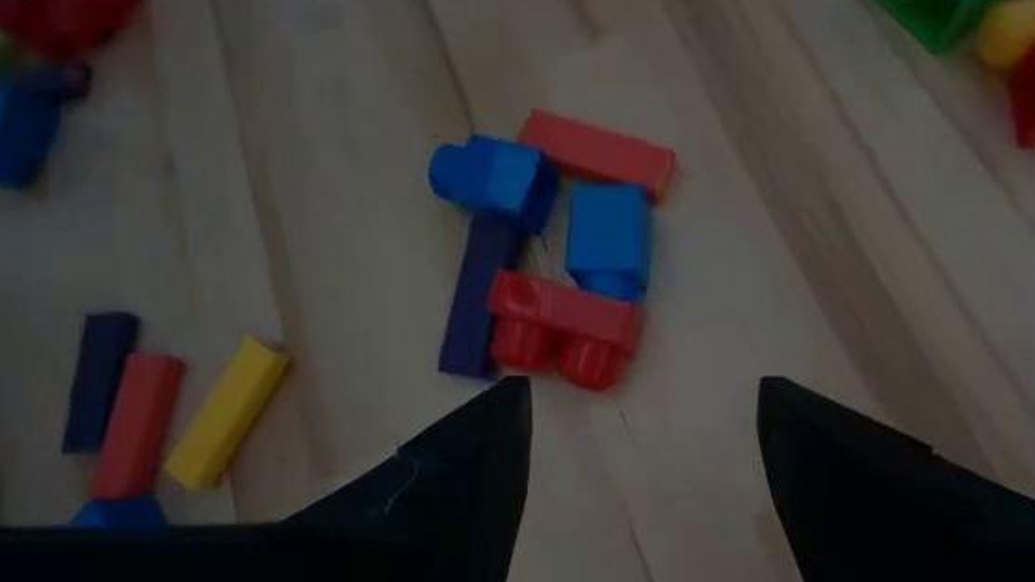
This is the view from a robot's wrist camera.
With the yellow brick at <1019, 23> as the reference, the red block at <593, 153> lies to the left in the picture.
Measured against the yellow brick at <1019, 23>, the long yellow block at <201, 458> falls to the left in the image.
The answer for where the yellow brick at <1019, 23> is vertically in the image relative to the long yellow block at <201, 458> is up.
